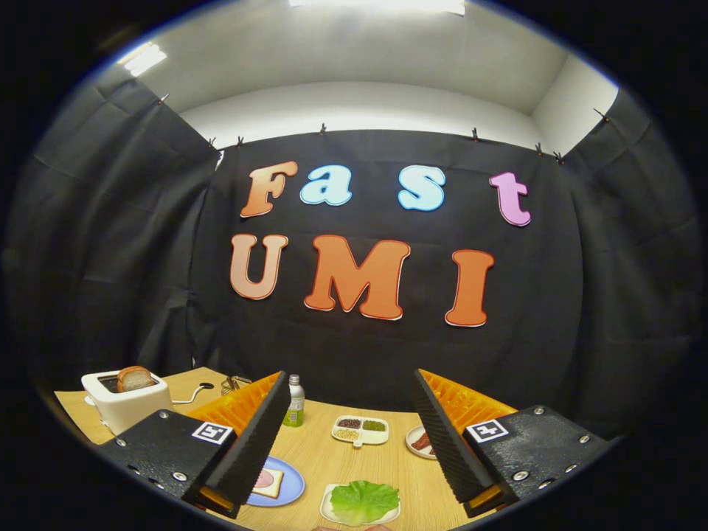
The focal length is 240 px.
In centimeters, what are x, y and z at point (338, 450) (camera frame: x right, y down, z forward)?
(-3.9, 52.8, 42.9)

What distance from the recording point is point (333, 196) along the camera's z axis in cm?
99.0

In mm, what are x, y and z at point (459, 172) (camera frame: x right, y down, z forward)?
(459, -471, 914)

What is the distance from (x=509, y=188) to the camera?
2.840 feet

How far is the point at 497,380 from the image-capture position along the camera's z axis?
0.71 meters

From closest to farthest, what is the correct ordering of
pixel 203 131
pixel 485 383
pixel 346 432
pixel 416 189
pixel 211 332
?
pixel 346 432
pixel 485 383
pixel 416 189
pixel 211 332
pixel 203 131

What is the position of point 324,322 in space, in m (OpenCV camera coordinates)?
(-0.113, 0.248, 0.890)

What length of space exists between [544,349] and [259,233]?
1.37m

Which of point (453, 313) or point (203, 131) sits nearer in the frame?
point (453, 313)

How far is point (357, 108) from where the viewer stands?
1309mm

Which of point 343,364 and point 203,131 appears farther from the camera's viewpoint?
point 203,131

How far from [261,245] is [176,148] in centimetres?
91.2

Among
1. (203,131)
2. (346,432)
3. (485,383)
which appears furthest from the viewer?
(203,131)

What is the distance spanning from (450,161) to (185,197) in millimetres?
1376

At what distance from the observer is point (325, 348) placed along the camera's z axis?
2.843 feet

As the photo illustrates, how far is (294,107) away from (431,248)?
157.5 cm

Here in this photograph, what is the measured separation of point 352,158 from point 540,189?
2.981ft

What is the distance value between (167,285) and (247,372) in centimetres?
64.4

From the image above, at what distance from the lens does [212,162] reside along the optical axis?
1.22 m

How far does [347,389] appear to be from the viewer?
812mm

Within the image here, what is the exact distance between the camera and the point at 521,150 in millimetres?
891

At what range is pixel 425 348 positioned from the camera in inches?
31.17

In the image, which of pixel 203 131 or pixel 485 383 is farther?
pixel 203 131
